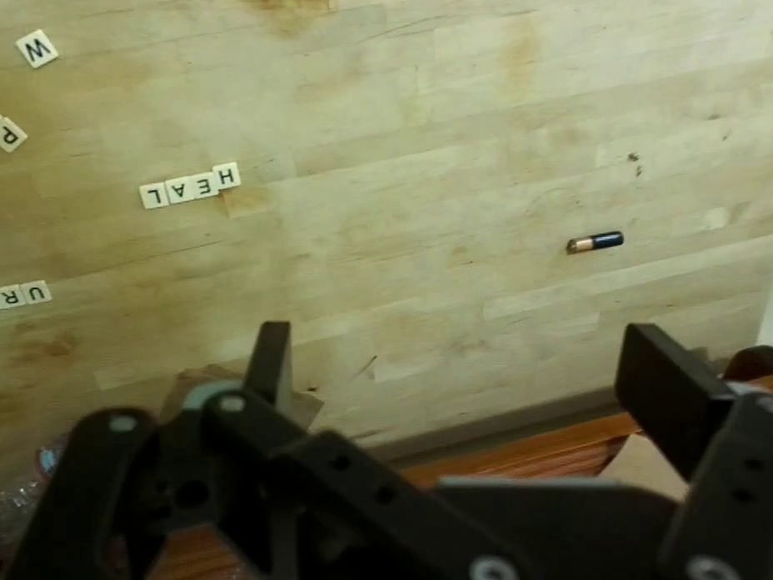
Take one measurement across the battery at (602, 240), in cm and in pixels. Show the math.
Physical size ≈ 5.6 cm
Edge pixels: (565, 248), (624, 236)
Size in pixels = sqrt((624 - 565)^2 + (248 - 236)^2) = 60 px
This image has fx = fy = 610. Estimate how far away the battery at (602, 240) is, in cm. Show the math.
Distance from the camera = focal length * physical size / size in pixels = 610 * 5.6 / 60 = 56.9 cm
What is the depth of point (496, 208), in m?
0.539
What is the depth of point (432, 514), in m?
0.078
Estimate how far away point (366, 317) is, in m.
0.570
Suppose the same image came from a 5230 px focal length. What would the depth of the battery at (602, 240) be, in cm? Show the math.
Distance from the camera = focal length * physical size / size in pixels = 5230 * 5.6 / 60 = 488.1 cm
